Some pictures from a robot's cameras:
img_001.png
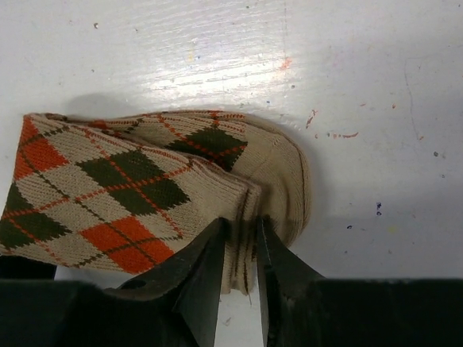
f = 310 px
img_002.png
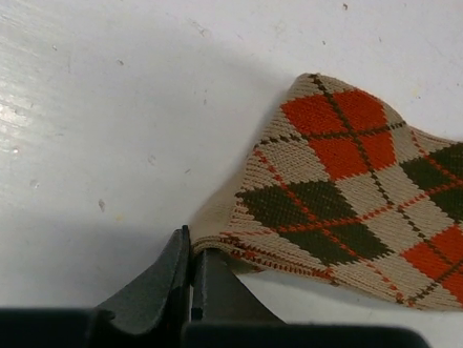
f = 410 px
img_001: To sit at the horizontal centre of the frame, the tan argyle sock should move right.
